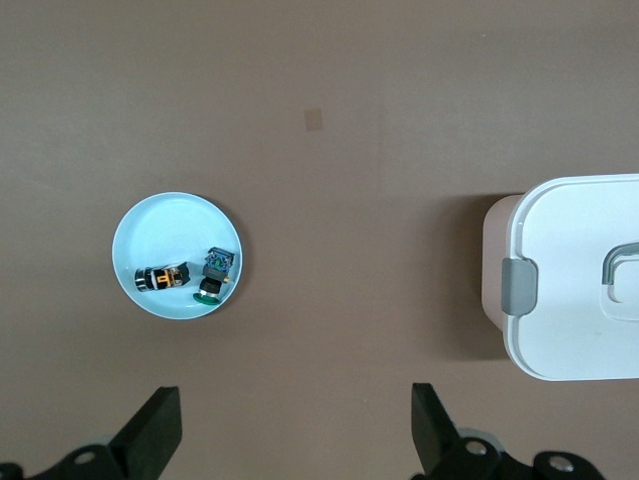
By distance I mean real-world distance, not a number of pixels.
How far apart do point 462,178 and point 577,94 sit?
0.20 metres

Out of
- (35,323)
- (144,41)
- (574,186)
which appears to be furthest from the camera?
(35,323)

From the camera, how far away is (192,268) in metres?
0.58

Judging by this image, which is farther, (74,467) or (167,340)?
(167,340)

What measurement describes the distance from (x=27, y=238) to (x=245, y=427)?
17.04 inches

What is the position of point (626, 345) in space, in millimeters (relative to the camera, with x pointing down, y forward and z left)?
(119, 434, -347)

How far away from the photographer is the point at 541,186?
417 mm

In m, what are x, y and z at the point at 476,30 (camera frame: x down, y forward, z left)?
(-0.289, 0.537, -0.218)

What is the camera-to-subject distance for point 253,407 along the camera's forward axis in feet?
2.00

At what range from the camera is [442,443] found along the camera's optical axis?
0.369ft

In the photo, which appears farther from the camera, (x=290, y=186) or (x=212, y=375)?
(x=212, y=375)

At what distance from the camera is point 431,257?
1.898 feet

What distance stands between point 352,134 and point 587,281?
34.1 cm

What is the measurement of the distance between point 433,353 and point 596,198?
31.2cm

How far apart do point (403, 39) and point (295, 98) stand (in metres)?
0.17

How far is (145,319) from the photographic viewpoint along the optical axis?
23.18 inches

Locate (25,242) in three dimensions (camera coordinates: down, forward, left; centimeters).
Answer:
(0.3, 57.2, 43.1)

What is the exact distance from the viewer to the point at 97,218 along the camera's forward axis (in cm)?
56.8

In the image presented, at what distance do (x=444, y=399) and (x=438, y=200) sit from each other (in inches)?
12.30

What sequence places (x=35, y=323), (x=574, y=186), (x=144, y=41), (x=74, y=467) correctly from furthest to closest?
1. (x=35, y=323)
2. (x=144, y=41)
3. (x=574, y=186)
4. (x=74, y=467)

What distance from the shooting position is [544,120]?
55.3cm

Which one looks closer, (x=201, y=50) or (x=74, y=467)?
(x=74, y=467)

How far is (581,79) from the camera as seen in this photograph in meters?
0.55
